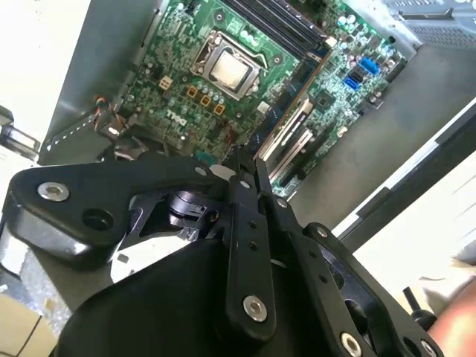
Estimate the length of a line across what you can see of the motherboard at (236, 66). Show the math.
Real size ≈ 25.1 cm
Edges: (154, 30), (356, 119)
Apparent size = √((356 − 154)² + (119 − 30)²) = 221 px
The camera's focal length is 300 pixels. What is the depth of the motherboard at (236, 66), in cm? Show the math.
Depth = focal length × real size ÷ apparent size = 300 × 25.1 ÷ 221 = 34.1 cm
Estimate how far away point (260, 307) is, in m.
0.064
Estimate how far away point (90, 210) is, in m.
0.070
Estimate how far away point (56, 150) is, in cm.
24.7
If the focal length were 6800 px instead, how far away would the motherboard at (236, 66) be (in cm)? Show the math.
Depth = focal length × real size ÷ apparent size = 6800 × 25.1 ÷ 221 = 772.3 cm
